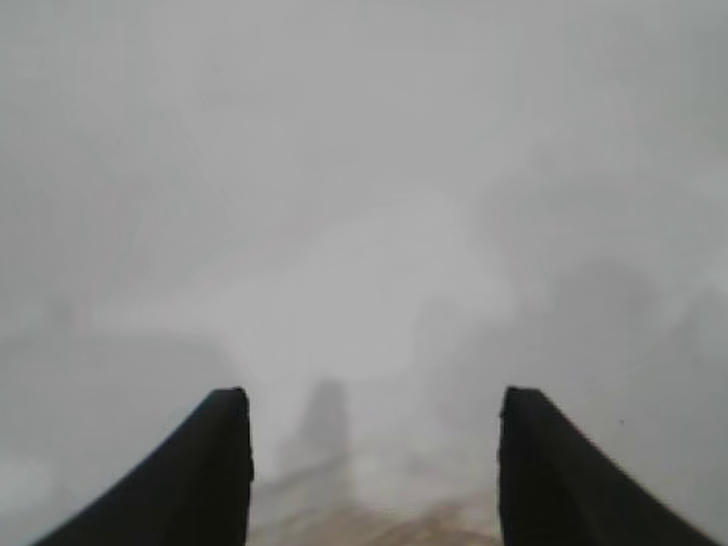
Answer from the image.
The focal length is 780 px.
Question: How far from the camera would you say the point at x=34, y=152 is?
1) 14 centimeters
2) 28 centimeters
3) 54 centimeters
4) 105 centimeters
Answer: 2) 28 centimeters

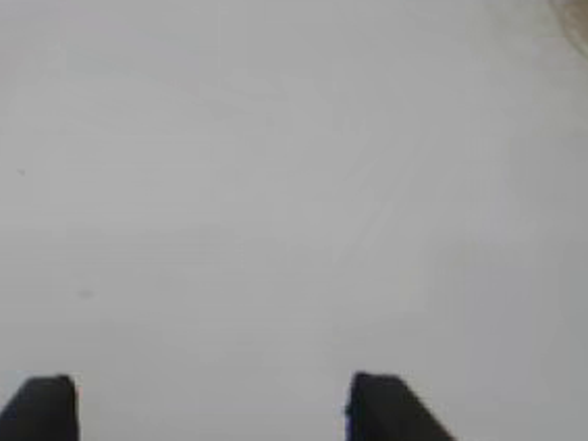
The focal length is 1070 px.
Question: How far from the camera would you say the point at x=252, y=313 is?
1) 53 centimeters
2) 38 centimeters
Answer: 2) 38 centimeters

